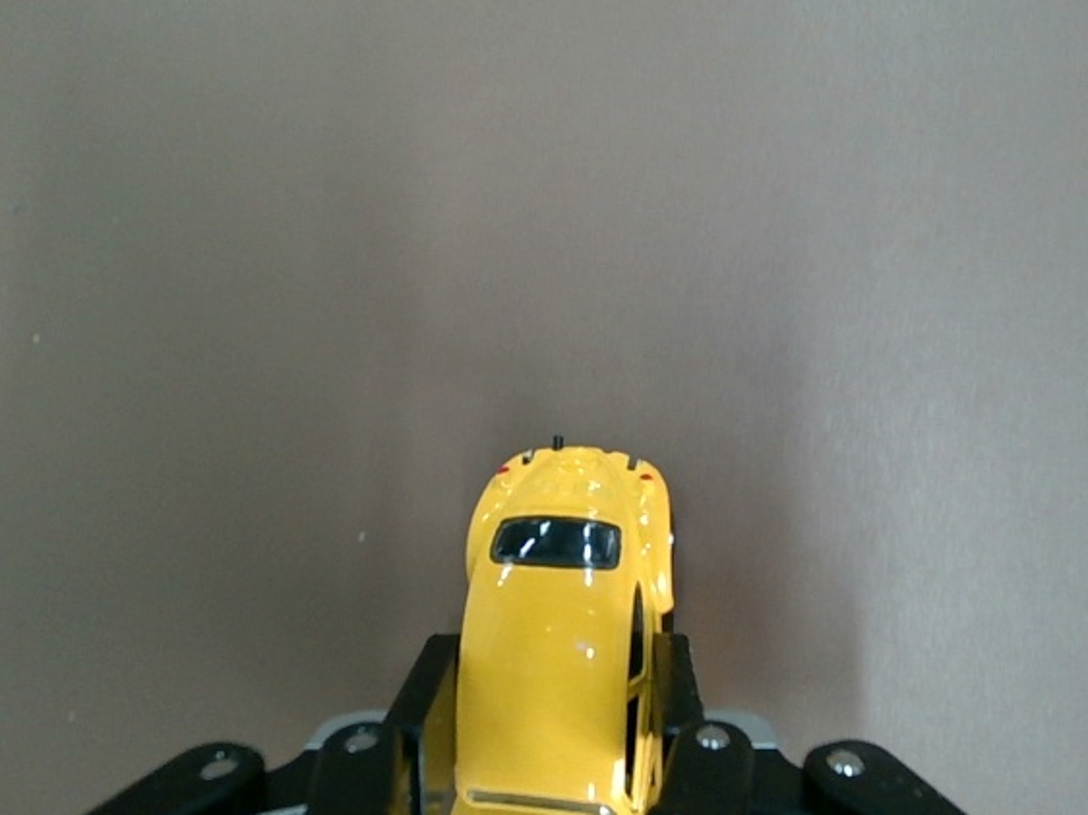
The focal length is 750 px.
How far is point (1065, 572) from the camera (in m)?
0.160
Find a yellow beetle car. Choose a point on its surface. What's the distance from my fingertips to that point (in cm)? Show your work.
Where the fingertips would meet: pixel (555, 675), depth ~ 16.4 cm
Yellow beetle car: pixel (568, 539), depth ~ 14.4 cm
Forward = object depth - fingertip depth = 14.4 - 16.4 = -2.0 cm
Right of the fingertips ~ 0.4 cm
Down from the fingertips ~ -3.4 cm
Total distance = sqrt(forward**2 + right**2 + down**2) = sqrt((-2.0)**2 + 0.4**2 + (-3.4)**2) = 4.0 cm
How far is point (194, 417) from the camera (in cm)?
20.2
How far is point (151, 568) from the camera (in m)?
0.198
